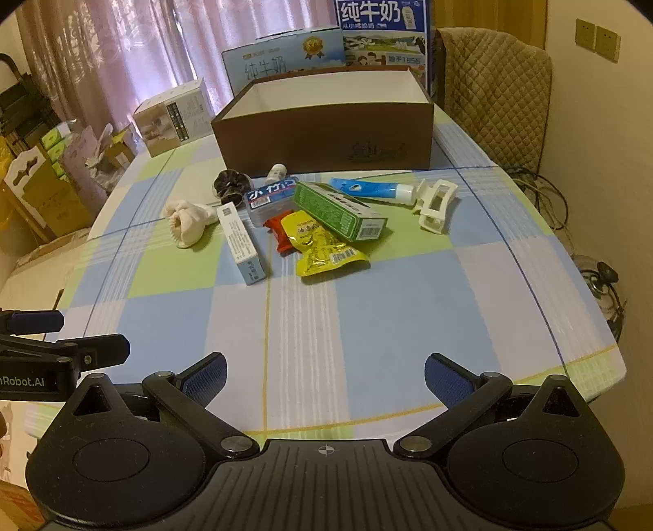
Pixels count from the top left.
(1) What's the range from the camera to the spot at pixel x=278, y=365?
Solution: 31.5 centimetres
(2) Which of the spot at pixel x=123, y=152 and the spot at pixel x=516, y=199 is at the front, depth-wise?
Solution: the spot at pixel x=516, y=199
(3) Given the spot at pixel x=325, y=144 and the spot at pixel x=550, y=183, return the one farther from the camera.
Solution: the spot at pixel x=550, y=183
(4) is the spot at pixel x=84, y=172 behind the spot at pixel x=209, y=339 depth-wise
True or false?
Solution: true
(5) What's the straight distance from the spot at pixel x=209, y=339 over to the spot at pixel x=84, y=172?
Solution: 126.1 centimetres
